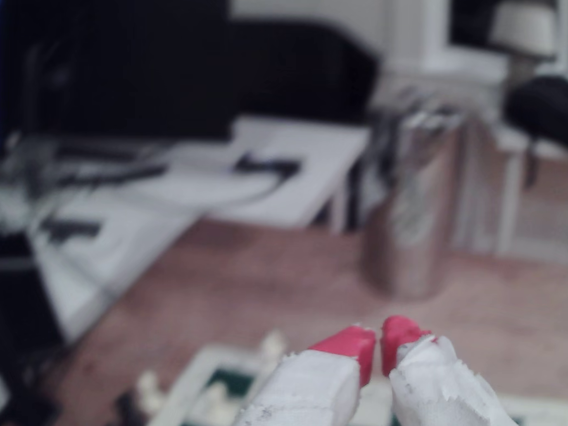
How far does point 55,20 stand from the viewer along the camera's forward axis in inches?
23.29

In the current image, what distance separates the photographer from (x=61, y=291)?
43.3cm

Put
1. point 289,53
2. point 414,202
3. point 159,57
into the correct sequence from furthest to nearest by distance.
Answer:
point 289,53
point 159,57
point 414,202

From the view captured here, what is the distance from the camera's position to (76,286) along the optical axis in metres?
0.44

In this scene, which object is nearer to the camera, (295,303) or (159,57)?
(295,303)

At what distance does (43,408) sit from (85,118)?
44.9 centimetres

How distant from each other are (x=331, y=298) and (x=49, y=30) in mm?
530

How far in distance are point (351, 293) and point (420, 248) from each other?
0.247ft

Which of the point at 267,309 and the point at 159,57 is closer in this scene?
the point at 267,309

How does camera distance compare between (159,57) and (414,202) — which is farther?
(159,57)

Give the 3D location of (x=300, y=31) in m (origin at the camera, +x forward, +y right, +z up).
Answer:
(0.913, 0.025, 0.344)

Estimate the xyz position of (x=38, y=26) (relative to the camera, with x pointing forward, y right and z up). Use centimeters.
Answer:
(59.7, -36.6, 27.0)

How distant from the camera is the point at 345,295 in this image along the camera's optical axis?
1.487 ft

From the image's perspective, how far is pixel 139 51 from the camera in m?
0.60

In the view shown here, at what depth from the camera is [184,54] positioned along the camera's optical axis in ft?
1.99

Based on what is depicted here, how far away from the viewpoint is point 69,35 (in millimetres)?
599

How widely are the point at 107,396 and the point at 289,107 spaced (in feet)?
2.30

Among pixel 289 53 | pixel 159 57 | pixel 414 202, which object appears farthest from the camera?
pixel 289 53

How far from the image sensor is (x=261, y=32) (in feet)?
3.02

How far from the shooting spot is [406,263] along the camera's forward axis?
0.43 m

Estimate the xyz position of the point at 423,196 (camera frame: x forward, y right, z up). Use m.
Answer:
(0.404, 0.112, 0.014)

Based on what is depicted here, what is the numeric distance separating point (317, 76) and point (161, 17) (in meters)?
0.40

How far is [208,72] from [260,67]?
1.088 feet
